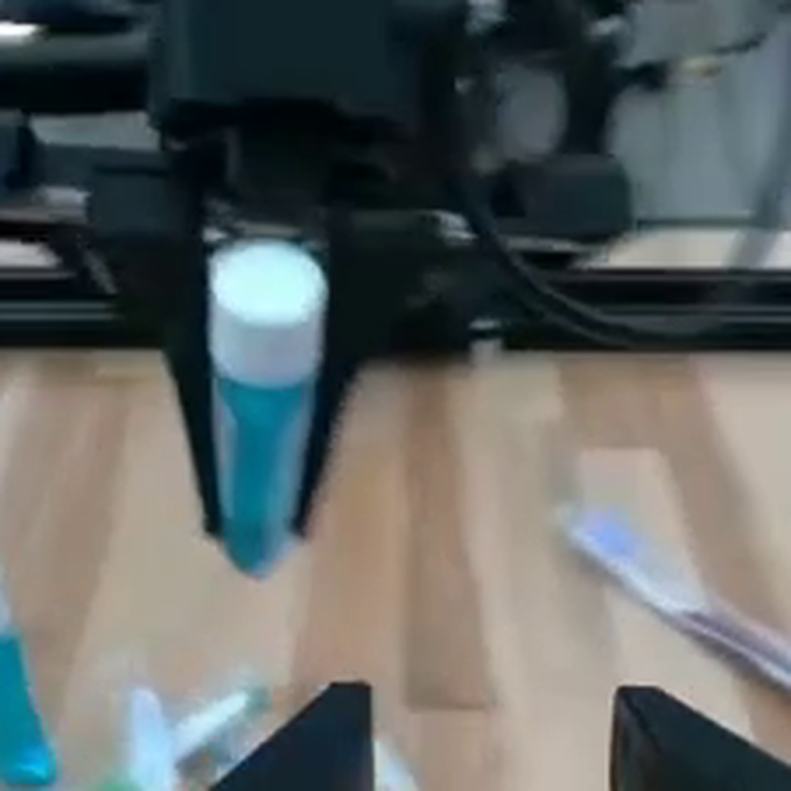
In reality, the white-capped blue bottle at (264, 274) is 2.1 centimeters wide.
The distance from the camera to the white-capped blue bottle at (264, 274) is 23.1 centimeters.
